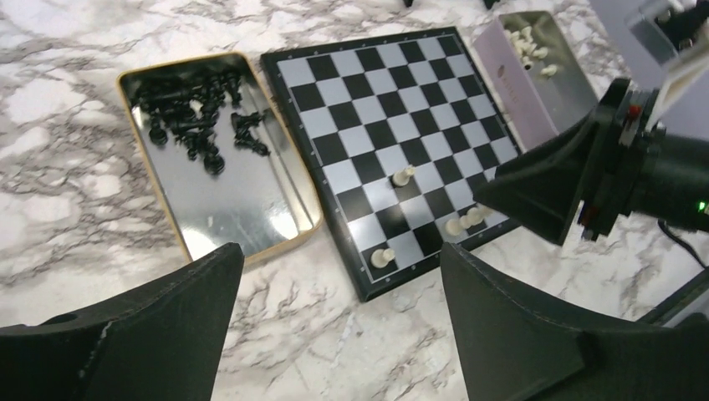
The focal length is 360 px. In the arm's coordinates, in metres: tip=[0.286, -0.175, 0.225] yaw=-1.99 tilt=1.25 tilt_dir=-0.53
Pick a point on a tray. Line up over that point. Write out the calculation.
Tray: at (243, 201)
Where the gripper would land: (280, 301)
Gap right in the image ~ -0.042 m
Gap up in the image ~ 0.093 m
Image right, in the arm's axes = (cos(yaw), sin(yaw)) = (cos(-1.99), sin(-1.99)) = (-0.407, -0.913)
Image up, in the arm's axes = (-sin(yaw), cos(yaw)) = (0.913, -0.407)
Move = gap right * image right + gap up * image up = -0.042 * (-0.407, -0.913) + 0.093 * (0.913, -0.407) = (0.102, 0.000) m
Target = tip + move = (0.286, -0.175) + (0.102, 0.000) = (0.388, -0.175) m
Distance to move = sqrt(0.102**2 + 0.000**2) = 0.102 m
Lined up to begin with (within 0.02 m)? 0.102 >= 0.02, so no
